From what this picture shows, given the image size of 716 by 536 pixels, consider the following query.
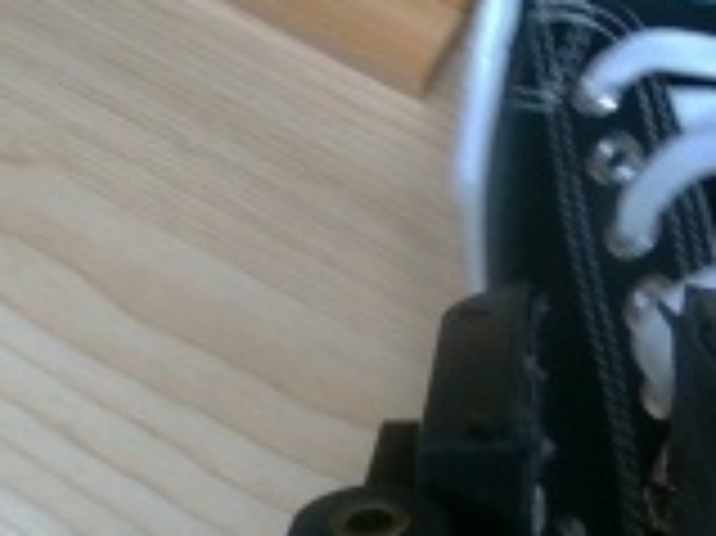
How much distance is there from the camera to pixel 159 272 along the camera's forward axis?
219 mm

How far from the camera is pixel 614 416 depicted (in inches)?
5.50

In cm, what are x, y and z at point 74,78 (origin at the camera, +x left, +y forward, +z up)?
(6.2, 23.5, 4.2)

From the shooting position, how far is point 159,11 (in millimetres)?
240

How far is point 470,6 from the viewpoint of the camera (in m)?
0.230

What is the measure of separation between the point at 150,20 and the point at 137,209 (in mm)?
47

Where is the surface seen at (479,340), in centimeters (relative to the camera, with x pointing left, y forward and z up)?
(-1.2, 9.7, -0.7)

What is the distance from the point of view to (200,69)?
23.4 cm

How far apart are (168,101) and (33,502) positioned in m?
0.092

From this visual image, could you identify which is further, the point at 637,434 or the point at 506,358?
the point at 637,434

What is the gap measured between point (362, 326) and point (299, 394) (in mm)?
20

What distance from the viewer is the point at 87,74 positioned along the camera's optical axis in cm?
23.5

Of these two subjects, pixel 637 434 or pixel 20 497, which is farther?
pixel 20 497

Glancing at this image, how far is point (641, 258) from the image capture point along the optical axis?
155 mm

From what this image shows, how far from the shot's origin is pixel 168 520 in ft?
0.664

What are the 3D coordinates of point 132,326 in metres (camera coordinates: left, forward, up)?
(0.046, 0.216, -0.013)

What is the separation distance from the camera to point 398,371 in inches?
8.26

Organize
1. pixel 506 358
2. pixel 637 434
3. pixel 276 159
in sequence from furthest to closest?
pixel 276 159 → pixel 637 434 → pixel 506 358

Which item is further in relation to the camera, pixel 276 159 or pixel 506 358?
pixel 276 159

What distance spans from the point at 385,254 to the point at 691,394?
12.4 centimetres

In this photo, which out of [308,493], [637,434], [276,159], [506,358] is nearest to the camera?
[506,358]

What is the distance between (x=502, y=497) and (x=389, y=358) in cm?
13.3

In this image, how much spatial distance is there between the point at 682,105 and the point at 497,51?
0.043 meters
